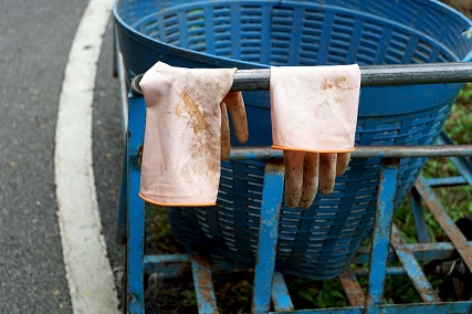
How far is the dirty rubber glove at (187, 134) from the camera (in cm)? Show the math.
Opposite edges: (187, 67), (174, 206)
Real size ≈ 29.8 cm
Size in the image = √((187 - 174)² + (206 - 67)²) = 140 px
Focal length ≈ 770 px
Distance = focal length · real size / size in the image = 770 · 29.8 / 140 = 163.9 cm
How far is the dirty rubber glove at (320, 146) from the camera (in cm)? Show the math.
Opposite edges: (299, 66), (305, 209)
Real size ≈ 30.4 cm
Size in the image = √((305 - 299)² + (209 - 66)²) = 143 px
Distance = focal length · real size / size in the image = 770 · 30.4 / 143 = 163.7 cm
